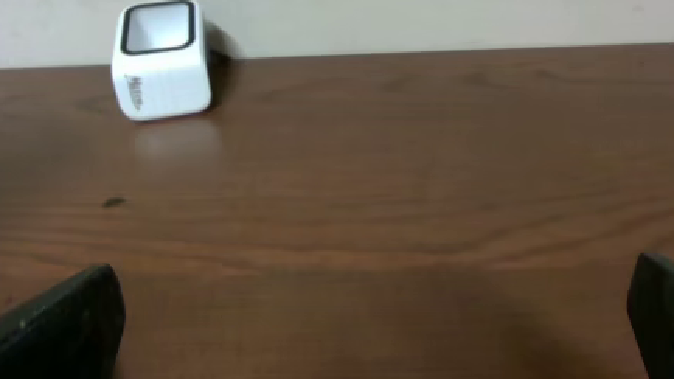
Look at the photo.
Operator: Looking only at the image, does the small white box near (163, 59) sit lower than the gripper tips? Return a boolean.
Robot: false
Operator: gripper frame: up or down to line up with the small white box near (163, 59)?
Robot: down
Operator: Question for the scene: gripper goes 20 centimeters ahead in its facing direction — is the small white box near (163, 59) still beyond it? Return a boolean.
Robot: true
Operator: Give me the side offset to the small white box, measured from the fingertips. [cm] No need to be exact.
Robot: left by 19 centimeters
